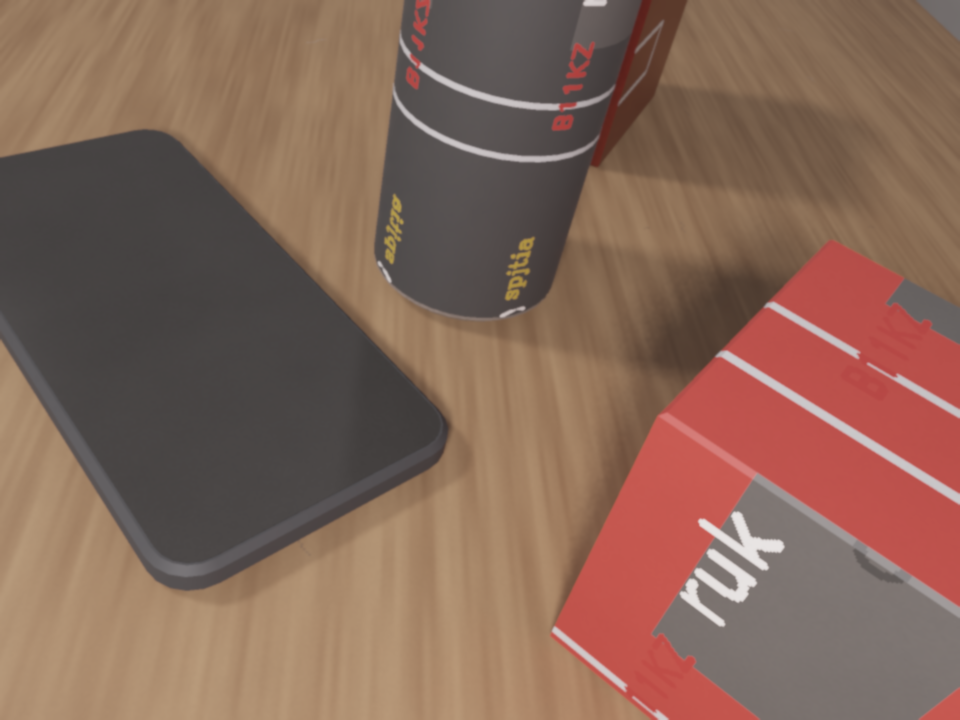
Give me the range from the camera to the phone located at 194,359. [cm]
Around 19.4 cm

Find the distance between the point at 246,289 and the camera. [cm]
Around 21.4 cm

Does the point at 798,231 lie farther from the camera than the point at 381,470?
Yes

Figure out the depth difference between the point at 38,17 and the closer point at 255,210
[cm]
Around 5.9 cm

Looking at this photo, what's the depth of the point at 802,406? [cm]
Around 13.0 cm

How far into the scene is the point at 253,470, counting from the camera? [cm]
Around 17.5 cm

